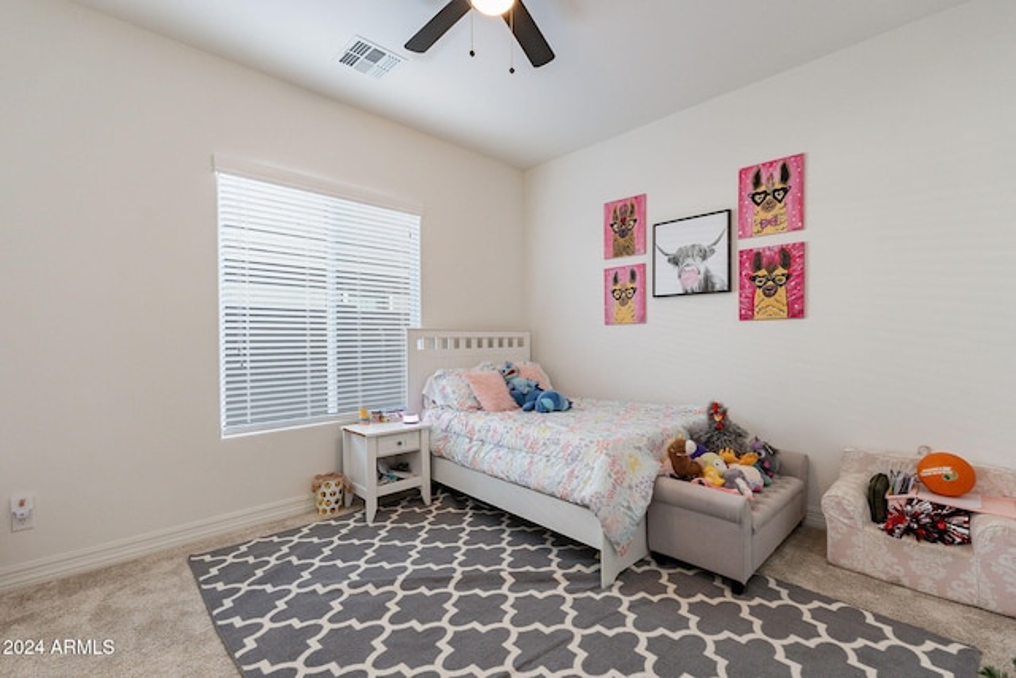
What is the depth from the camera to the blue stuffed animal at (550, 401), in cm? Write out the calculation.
Opposite edges: (533, 406), (572, 403)
Actual size across the view ≈ 28.7 cm
Apparent size = √((572 - 533)² + (406 - 403)²) = 39 px
Focal length ≈ 450 px
Distance from the camera = focal length · actual size / apparent size = 450 · 28.7 / 39 = 331.2 cm
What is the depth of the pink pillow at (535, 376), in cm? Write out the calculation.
Opposite edges: (517, 366), (553, 386)
Actual size across the view ≈ 36.3 cm
Apparent size = √((553 - 517)² + (386 - 366)²) = 41 px
Distance from the camera = focal length · actual size / apparent size = 450 · 36.3 / 41 = 398.4 cm
